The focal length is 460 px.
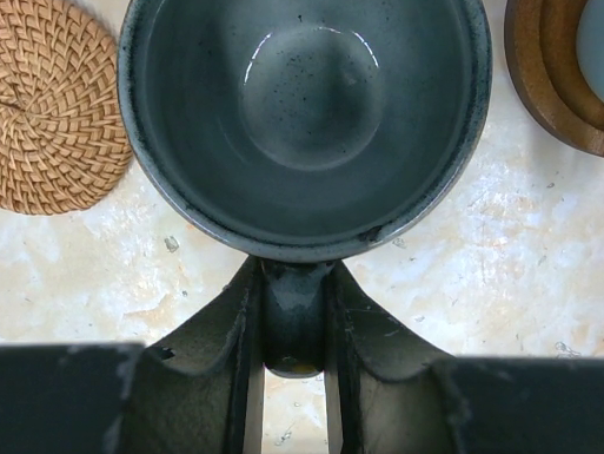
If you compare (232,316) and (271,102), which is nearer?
(232,316)

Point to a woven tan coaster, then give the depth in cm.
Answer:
(21,100), 19.2 cm

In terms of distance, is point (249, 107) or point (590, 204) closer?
point (249, 107)

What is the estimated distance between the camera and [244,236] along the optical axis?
3.93 inches

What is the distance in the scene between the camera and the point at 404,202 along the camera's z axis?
102mm

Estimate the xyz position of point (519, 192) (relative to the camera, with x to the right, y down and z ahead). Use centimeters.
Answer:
(9.2, -1.5, 19.5)

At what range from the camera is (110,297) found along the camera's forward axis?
22.2 centimetres

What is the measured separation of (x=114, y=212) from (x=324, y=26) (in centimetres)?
13.8

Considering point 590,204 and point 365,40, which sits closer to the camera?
point 365,40

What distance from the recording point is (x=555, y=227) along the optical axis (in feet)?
0.651

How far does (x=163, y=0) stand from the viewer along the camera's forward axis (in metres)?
0.096

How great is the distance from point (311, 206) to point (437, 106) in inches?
1.50

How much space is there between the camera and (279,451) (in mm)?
233

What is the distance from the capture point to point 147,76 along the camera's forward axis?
0.320 ft

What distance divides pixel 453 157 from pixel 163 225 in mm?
148

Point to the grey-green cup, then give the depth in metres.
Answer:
(306, 78), 0.123 metres

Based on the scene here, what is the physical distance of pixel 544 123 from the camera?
0.181 metres

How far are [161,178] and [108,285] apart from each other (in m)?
0.145

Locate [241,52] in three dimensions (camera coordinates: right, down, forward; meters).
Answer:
(-0.016, -0.046, 0.119)
